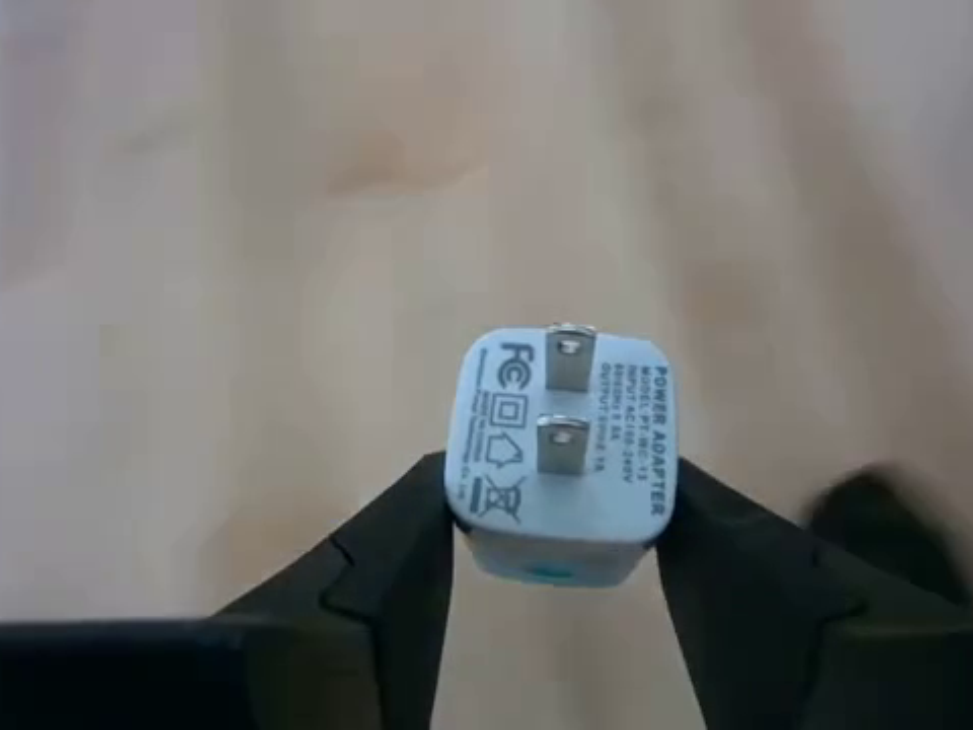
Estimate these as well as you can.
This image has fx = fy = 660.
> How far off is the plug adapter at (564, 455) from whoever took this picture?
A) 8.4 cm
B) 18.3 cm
A)
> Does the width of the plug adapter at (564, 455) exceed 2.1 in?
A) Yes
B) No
B)
